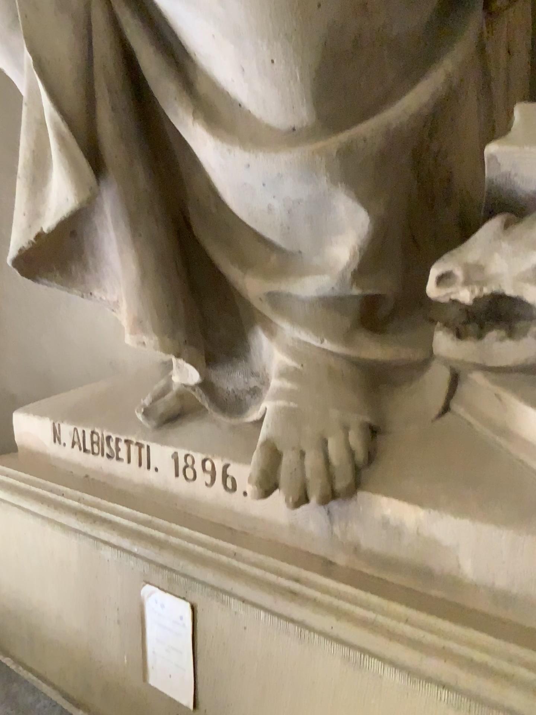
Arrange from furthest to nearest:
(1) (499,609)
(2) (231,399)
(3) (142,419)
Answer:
(3) (142,419) → (2) (231,399) → (1) (499,609)

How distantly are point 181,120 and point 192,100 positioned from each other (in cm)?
4

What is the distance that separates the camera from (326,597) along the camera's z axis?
36.0 inches

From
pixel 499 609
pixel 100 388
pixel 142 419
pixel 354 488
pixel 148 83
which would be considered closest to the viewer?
pixel 499 609

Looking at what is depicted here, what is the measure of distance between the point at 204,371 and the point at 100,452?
1.26 ft

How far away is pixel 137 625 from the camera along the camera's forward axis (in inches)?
47.4

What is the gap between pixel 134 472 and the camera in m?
1.31

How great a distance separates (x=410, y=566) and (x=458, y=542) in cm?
10

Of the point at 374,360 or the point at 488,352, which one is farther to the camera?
the point at 374,360

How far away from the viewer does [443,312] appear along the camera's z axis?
1.11 m

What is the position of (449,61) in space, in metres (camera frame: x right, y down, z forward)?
(0.30, -0.49, 0.99)

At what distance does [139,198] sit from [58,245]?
0.21 meters

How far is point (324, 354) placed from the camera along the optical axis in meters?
1.06

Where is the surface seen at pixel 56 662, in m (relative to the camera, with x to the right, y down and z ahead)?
(-0.51, 0.73, 1.42)

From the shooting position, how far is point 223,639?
105 cm

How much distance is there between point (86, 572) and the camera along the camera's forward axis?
51.5 inches

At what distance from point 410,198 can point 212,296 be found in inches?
17.2

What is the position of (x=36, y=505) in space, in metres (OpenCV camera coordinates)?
(-0.56, 0.36, 1.43)

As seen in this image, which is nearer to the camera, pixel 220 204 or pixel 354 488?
pixel 354 488

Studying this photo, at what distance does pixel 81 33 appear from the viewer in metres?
1.02

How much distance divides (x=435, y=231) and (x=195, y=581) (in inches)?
31.5

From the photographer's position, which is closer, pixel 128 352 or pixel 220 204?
pixel 220 204

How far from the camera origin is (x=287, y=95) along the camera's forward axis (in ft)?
2.80
